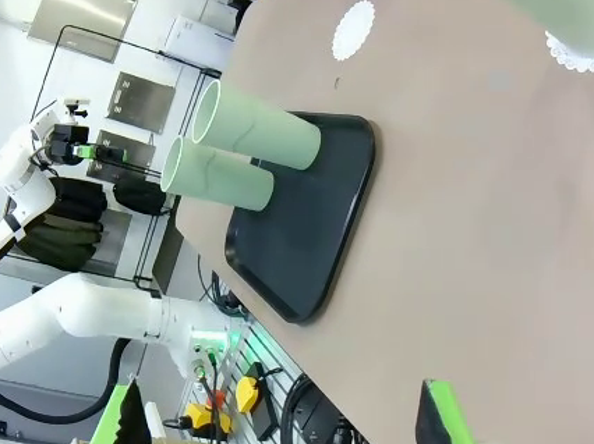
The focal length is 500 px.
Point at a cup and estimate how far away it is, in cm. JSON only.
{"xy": [233, 121], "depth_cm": 59.9}
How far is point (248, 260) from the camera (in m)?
0.786
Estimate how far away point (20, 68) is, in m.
3.608
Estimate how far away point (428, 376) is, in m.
0.412
